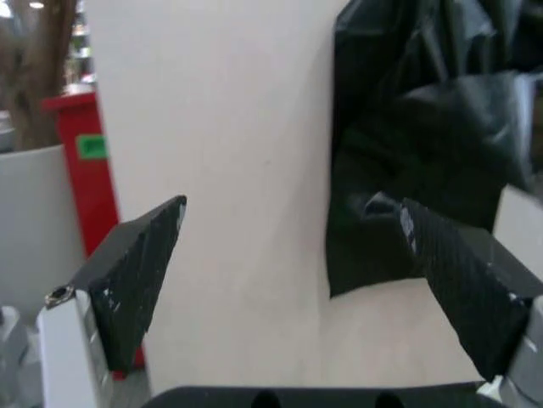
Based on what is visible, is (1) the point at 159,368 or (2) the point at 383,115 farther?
(1) the point at 159,368

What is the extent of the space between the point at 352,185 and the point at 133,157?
14.90 inches

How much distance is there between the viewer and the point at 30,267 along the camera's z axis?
0.690 metres

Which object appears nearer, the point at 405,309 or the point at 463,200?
the point at 463,200

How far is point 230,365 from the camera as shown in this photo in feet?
2.008

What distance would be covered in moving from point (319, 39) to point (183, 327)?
493 millimetres

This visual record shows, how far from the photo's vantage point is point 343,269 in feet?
1.634

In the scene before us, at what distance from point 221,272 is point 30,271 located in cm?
54.3

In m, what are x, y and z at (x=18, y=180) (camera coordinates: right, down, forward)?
(-0.596, -0.044, 0.636)

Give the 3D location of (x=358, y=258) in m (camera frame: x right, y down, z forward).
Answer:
(0.159, 0.072, 0.495)

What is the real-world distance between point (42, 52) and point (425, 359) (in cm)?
114.2

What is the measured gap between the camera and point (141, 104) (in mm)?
449

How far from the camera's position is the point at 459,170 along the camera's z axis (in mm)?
455

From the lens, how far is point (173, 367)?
0.601 m

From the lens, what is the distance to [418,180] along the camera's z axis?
46.4 cm

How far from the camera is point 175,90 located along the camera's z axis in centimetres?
44.7

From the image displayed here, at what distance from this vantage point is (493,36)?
39.6 centimetres

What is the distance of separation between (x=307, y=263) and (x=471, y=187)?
0.303 m

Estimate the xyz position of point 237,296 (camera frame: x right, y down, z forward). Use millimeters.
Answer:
(-68, 140, 565)

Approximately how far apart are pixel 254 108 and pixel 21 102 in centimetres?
70.6
